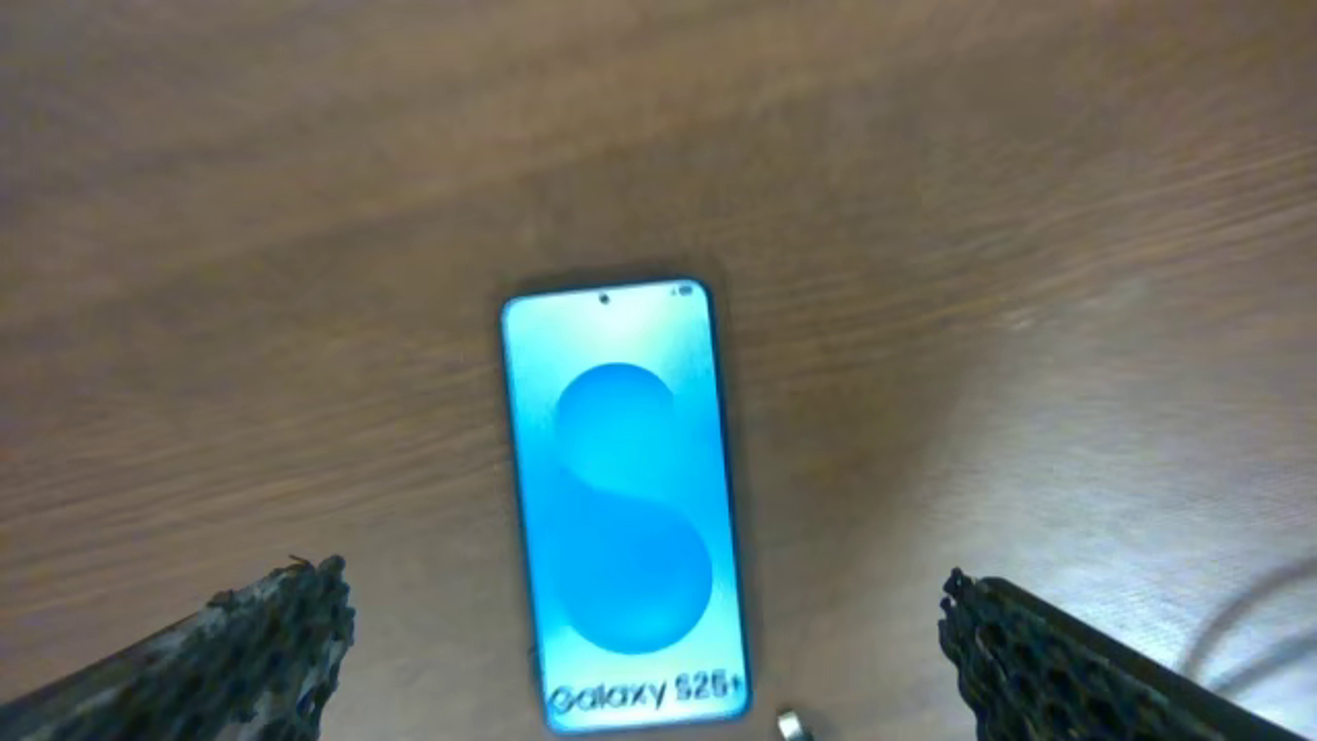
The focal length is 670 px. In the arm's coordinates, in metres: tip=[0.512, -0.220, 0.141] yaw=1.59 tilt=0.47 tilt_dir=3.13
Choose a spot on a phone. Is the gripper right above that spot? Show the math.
Phone: pixel (610, 353)
Going straight down, the gripper lands at: (649, 473)
Offset right in the image ≈ -0.014 m
Offset up in the image ≈ 0.041 m
Image right, in the arm's axes = (cos(yaw), sin(yaw)) = (cos(1.59), sin(1.59)) = (-0.019, 1.000)
Image up, in the arm's axes = (-sin(yaw), cos(yaw)) = (-1.000, -0.019)
Move = offset right × image right + offset up × image up = -0.014 × (-0.019, 1.000) + 0.041 × (-1.000, -0.019) = (-0.041, -0.015) m
Goal = tip + move = (0.512, -0.220) + (-0.041, -0.015) = (0.471, -0.235) m
Length of the move = √((-0.041)² + (-0.015)²) = 0.044 m
Lined up (within 0.02 m)? 0.044 ≥ 0.02, so no
